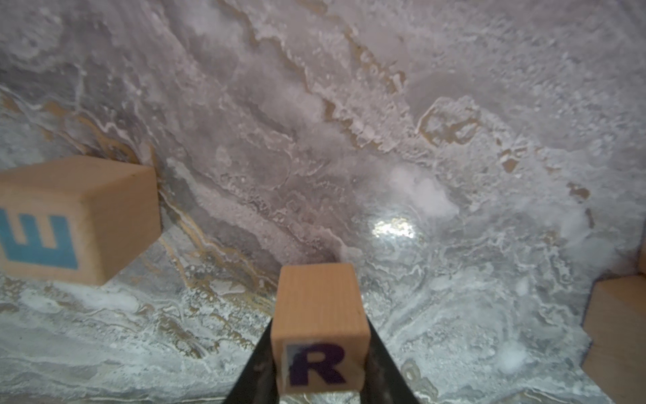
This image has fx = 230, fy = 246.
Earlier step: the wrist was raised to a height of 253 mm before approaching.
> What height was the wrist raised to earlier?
253 mm
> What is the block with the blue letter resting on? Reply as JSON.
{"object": "block with blue letter", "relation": "on", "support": "marbled surface"}
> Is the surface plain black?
No, it's a grey and white marbled surface with brown veins.
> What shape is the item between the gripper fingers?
A cube
> What's the distance to the point at (x=428, y=293) from the camera position? I need it in centimeters.
10.9 cm
> Find the distance between the pale wooden purple-R cube seen at (x=316, y=298) and the camera. I need it in centimeters.
7.8 cm
> closest to cam between the point at (x=252, y=229) and the blue-E cube seen at (x=81, y=217)?
the blue-E cube seen at (x=81, y=217)
